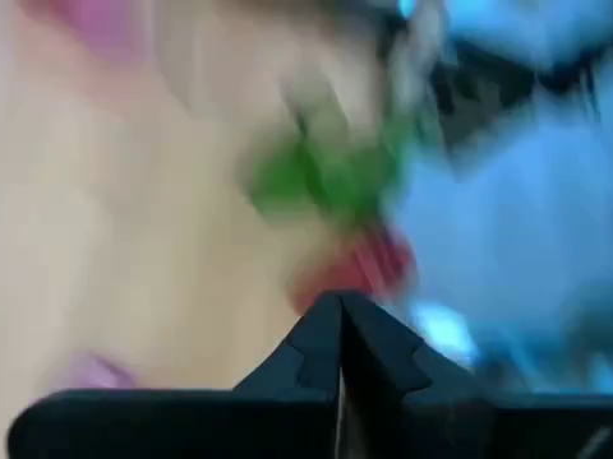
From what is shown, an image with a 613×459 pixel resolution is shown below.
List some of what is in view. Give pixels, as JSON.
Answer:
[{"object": "green vase", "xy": [319, 180]}, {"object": "red vase", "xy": [358, 269]}]

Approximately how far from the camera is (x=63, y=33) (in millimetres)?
409

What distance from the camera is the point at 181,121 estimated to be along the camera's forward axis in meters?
0.371

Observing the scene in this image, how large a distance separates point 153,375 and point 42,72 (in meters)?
0.310

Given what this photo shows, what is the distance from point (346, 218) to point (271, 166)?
0.282ft

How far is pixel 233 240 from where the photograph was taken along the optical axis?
0.351 meters

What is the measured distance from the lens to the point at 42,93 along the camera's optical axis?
1.263 ft

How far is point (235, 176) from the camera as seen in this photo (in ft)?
1.214

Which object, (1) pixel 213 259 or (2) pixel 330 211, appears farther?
(2) pixel 330 211

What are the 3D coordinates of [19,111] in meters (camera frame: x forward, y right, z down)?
(0.374, -0.265, -0.109)

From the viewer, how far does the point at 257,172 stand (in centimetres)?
37.8

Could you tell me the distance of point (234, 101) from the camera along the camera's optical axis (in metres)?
0.446

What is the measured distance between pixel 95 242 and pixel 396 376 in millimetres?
358

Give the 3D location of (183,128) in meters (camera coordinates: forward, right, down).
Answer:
(0.369, -0.111, -0.091)

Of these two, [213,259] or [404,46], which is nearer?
[213,259]

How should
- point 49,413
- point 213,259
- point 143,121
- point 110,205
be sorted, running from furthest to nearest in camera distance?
point 143,121, point 110,205, point 213,259, point 49,413

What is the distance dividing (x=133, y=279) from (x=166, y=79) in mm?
225

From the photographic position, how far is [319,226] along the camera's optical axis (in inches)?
14.95
